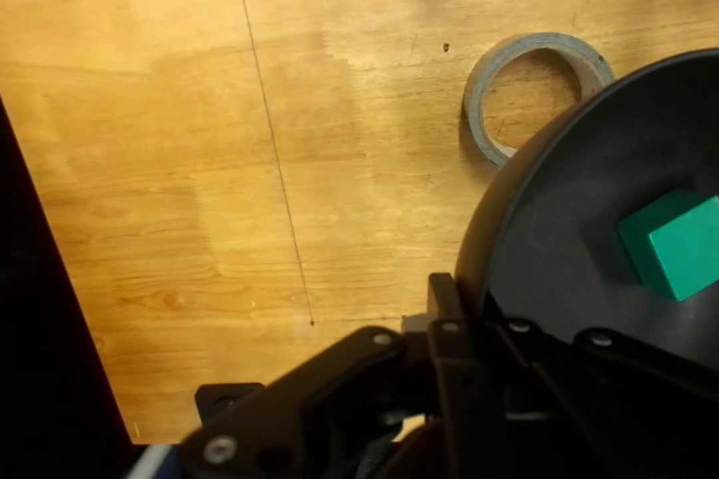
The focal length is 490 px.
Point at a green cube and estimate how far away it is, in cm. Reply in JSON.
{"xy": [693, 245], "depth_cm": 17.7}
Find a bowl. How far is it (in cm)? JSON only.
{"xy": [620, 166], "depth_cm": 18.7}
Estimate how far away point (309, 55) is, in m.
0.359
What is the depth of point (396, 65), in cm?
35.7
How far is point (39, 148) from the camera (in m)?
0.407
